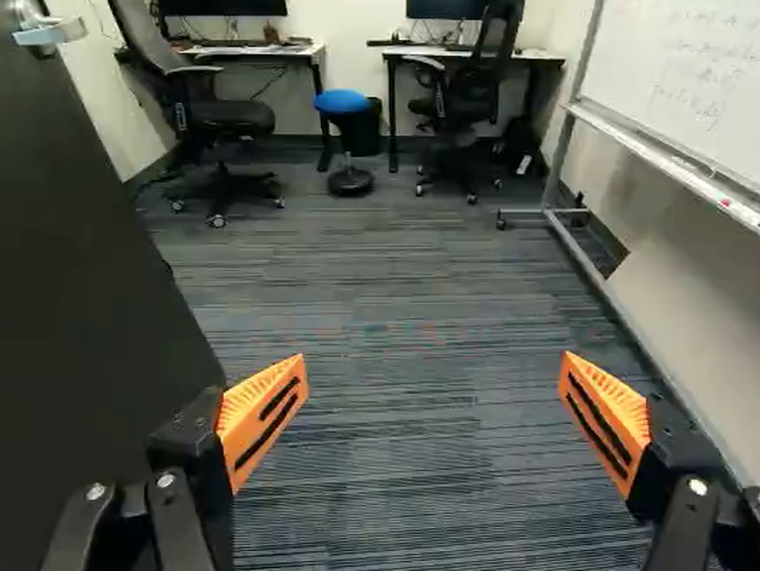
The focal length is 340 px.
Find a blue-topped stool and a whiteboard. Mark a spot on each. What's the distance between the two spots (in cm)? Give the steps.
Blue-topped stool: at (352, 113), depth ~ 200.7 cm
Whiteboard: at (730, 49), depth ~ 85.7 cm
Difference in the image plane ~ 129.0 cm
Depth difference = 200.7 - 85.7 = 115.0 cm
Distance = sqrt(difference in the image plane**2 + depth difference**2) = sqrt(129.0**2 + 115.0**2) = 172.8 cm
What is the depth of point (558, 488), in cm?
95.4
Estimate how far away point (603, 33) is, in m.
1.41
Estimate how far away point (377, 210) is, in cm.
220.6
